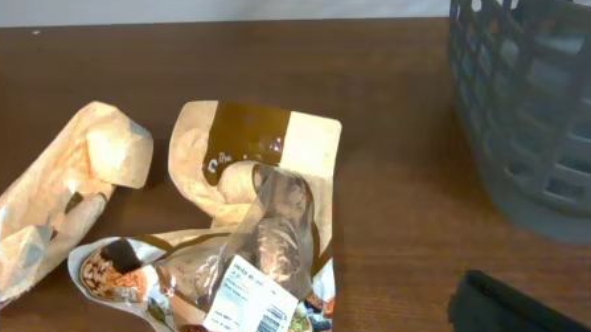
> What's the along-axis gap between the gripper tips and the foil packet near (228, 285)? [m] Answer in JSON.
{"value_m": 0.095}
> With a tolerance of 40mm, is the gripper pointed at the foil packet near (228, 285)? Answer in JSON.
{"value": false}
